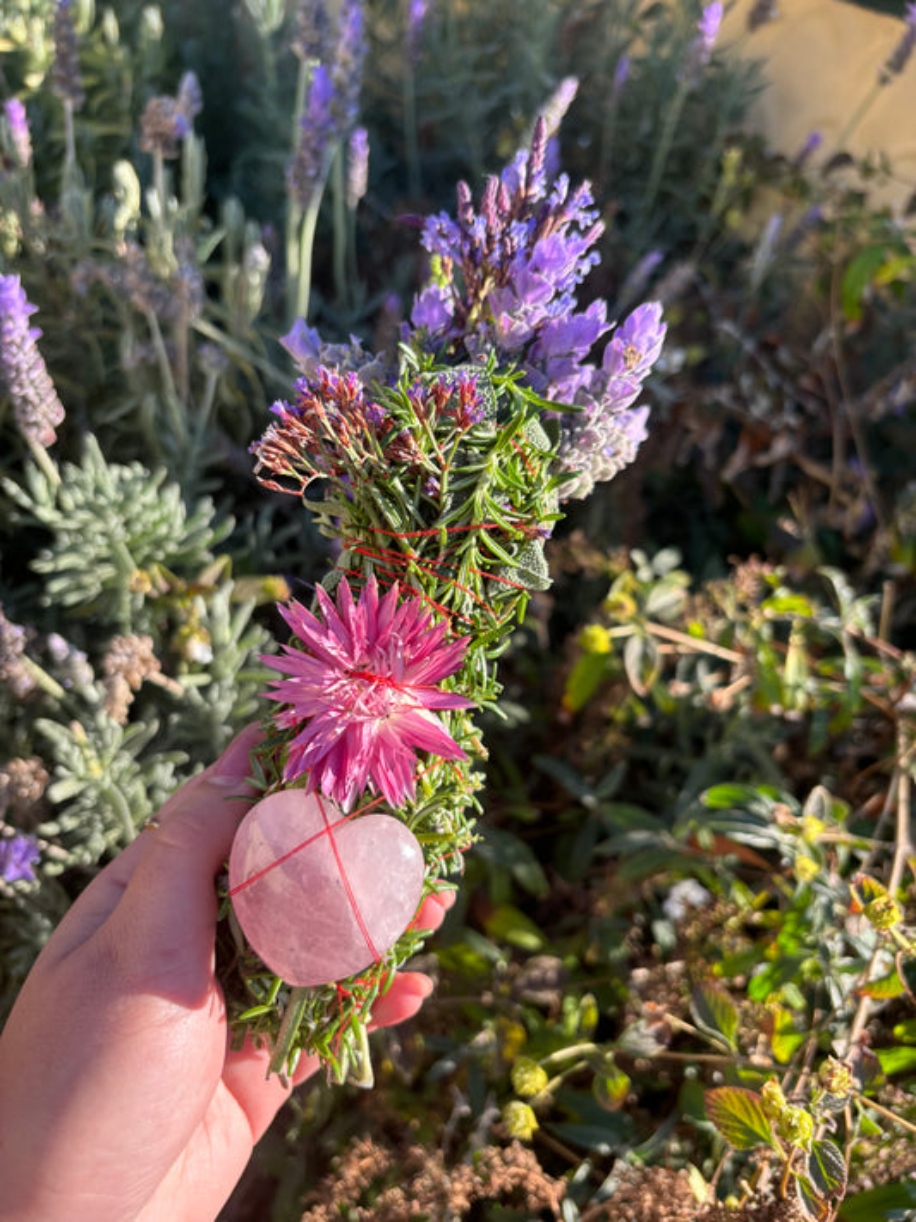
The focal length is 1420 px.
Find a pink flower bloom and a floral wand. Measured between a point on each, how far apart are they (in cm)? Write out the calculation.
Pink flower bloom: at (365, 693), depth ≈ 33.9 cm
Floral wand: at (416, 597), depth ≈ 34.1 cm
Gap in the image plane ≈ 2.6 cm
Depth gap = 34.1 - 33.9 = 0.2 cm
Straight-line distance = √(gap in the image plane² + depth gap²) = √(2.6² + 0.2²) = 2.6 cm
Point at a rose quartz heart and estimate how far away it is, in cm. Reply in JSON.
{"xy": [322, 885], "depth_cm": 34.0}
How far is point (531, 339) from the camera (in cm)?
35.8
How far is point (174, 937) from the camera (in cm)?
36.2
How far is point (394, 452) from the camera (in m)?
0.330
